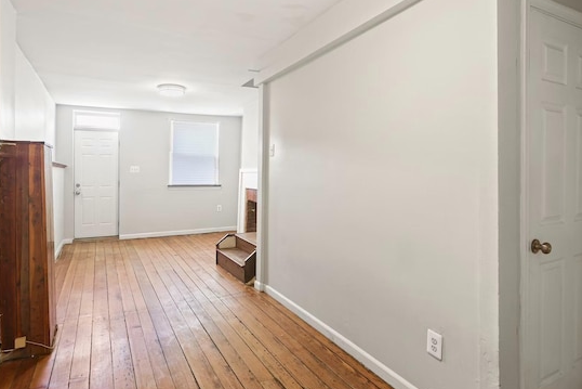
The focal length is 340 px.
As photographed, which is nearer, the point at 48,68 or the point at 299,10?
the point at 299,10

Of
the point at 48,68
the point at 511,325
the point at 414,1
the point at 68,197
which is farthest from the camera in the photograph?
the point at 68,197

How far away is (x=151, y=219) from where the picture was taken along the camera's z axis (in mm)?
6608

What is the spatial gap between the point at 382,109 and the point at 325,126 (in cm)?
65

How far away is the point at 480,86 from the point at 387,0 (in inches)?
32.5

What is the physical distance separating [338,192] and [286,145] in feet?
3.09

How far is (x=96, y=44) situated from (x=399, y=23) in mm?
2762

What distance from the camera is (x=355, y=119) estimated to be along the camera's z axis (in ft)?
7.89

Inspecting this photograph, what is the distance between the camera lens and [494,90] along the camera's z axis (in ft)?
5.05

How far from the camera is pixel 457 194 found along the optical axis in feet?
5.71

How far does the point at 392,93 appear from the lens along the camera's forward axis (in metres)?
2.10

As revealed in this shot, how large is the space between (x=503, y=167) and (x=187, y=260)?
437 centimetres

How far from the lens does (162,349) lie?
2.51 m

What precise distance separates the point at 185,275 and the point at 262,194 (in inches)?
60.8

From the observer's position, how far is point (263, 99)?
365 centimetres

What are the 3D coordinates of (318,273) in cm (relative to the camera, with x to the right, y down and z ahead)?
(23, 65, 287)

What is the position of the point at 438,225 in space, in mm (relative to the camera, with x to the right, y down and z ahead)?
(779, 164, 1838)

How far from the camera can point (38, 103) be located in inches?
161

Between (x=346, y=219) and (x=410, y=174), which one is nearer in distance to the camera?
(x=410, y=174)

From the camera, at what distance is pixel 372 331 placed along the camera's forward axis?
2298 mm

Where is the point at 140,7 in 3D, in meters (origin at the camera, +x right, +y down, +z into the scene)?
(-1.11, -1.37, 2.43)

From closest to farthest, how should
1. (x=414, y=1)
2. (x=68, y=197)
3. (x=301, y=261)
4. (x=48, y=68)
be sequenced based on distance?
1. (x=414, y=1)
2. (x=301, y=261)
3. (x=48, y=68)
4. (x=68, y=197)

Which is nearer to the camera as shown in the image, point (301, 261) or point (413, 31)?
point (413, 31)
